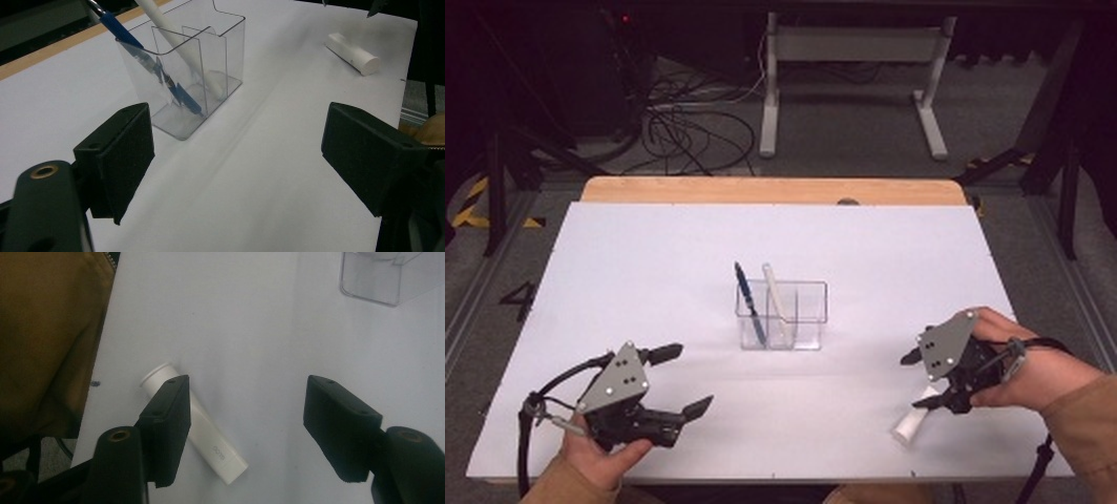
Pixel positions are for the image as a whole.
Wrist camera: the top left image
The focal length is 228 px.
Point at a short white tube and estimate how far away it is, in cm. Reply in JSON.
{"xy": [353, 51], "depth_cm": 31.4}
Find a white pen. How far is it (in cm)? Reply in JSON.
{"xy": [180, 47], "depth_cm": 18.1}
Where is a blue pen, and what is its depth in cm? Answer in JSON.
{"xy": [149, 65], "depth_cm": 18.9}
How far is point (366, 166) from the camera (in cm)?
7.9
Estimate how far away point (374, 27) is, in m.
0.405
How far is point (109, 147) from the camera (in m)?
0.070
